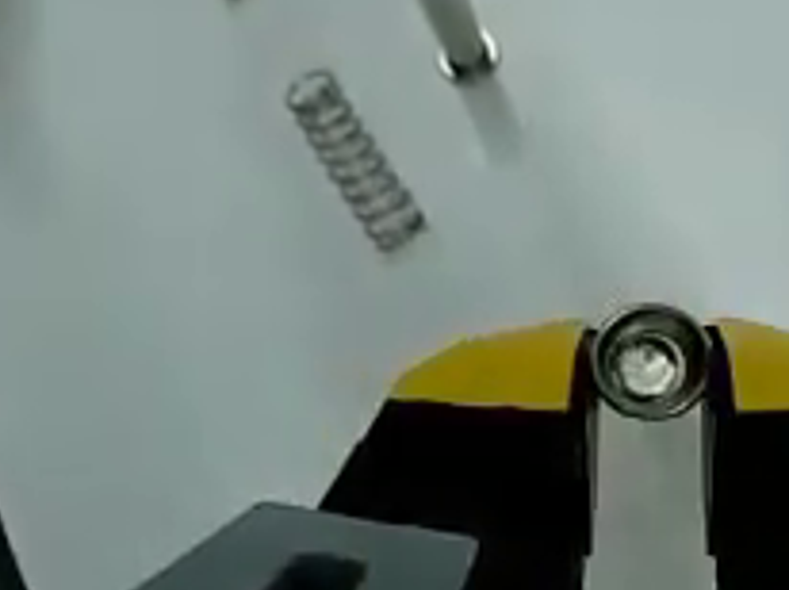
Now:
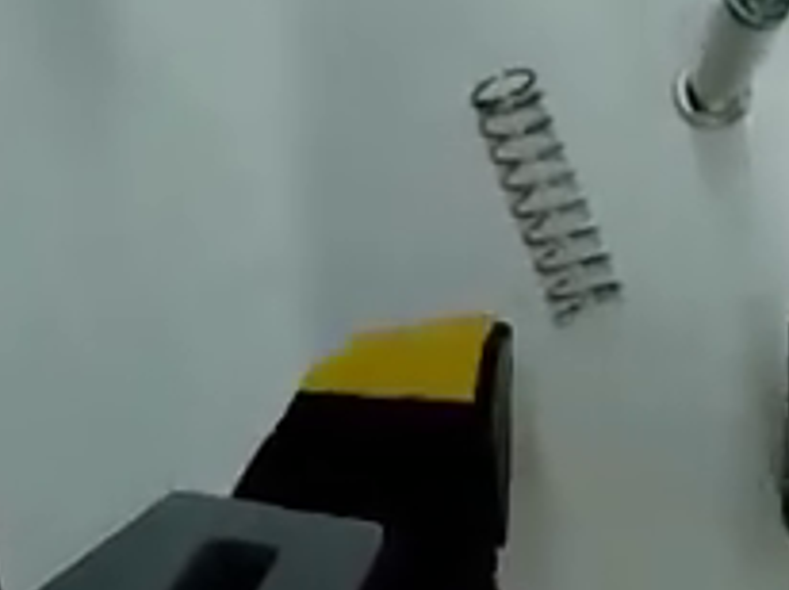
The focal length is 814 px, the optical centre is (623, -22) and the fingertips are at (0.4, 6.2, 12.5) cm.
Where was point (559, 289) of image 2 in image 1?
[381, 231]
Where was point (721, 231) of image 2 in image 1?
[503, 165]
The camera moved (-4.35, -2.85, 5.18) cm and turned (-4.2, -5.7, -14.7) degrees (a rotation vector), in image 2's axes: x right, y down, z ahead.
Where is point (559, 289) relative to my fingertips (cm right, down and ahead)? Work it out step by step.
Same point in image 1: (381, 231)
Lens distortion: noticeable, but triangulation still works here
Without the rotation = (381, 231) rotated by (4.2, 5.7, 14.7) degrees = (423, 106)
Parallax in y = 106 - 289 = -183 px
Pixels from centre = 106 - (-22) = 128 px
Depth = (focal length * move down - pixels from centre * move ahead) / parallax = (814 * (-2.85) - 128 * 5.18) / (-183) = (-2319.9 - 663.04) / (-183) = -2982.94 / (-183) = 16.3 cm
Right of the camera ≈ -1.4 cm
Down from the camera ≈ 6.6 cm
Offset = (right, down, depth) - fingertips = (-1.4, 6.6, 16.3) - (0.4, 6.2, 12.5) = (-1.8, 0.4, 3.8) cm
Is that point where the fingertips would close? no
